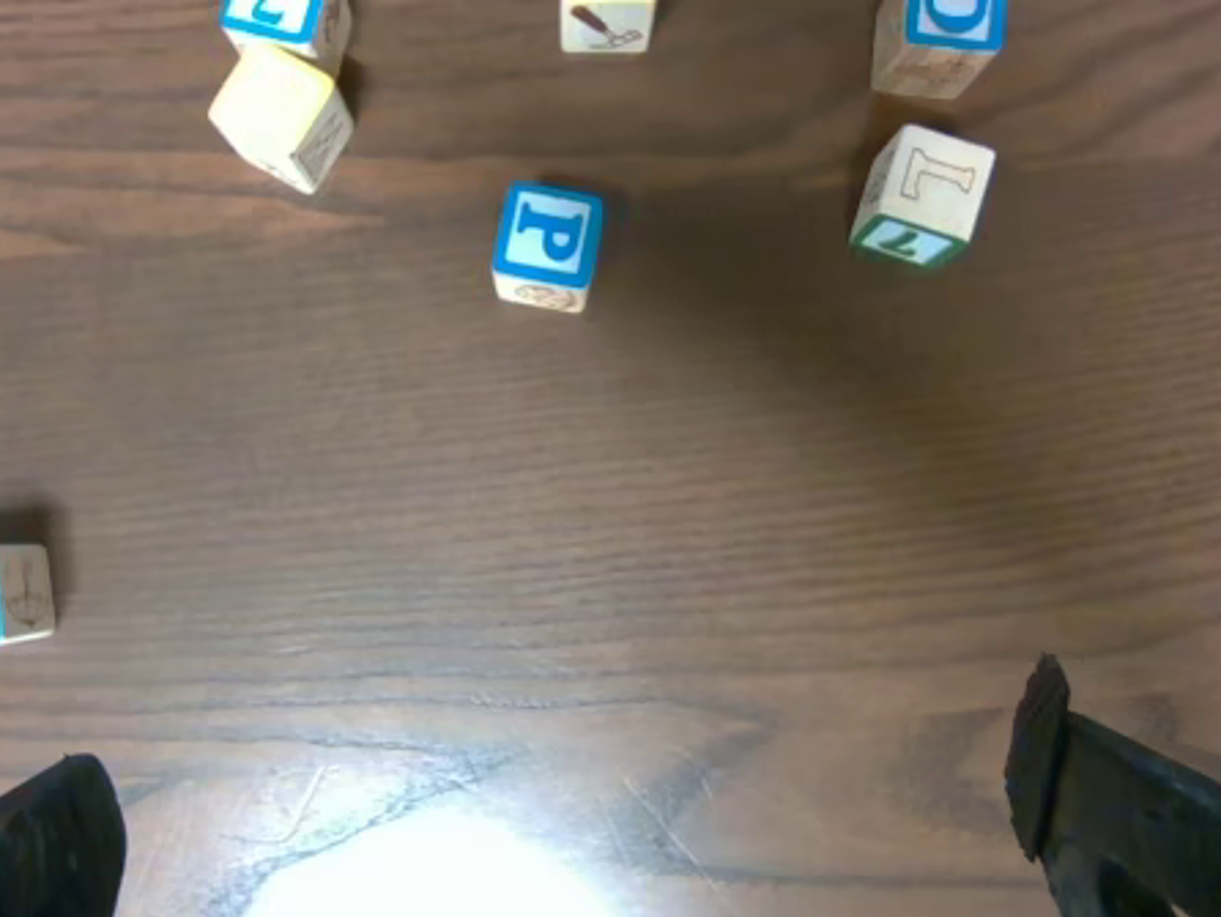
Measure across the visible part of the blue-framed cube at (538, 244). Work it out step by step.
True size ≈ 3.0 cm
Edge pixels: (499, 238), (596, 255)
Apparent size = √((596 - 499)² + (255 - 238)²) = 98 px
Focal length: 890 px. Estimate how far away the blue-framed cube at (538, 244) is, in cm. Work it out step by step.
Depth = focal length × true size / apparent size = 890 × 3.0 / 98 = 27.2 cm
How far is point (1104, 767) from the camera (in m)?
0.082
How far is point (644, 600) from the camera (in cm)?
29.6
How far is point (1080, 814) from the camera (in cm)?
8.5
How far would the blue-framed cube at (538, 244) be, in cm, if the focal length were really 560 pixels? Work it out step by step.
Depth = focal length × true size / apparent size = 560 × 3.0 / 98 = 17.1 cm
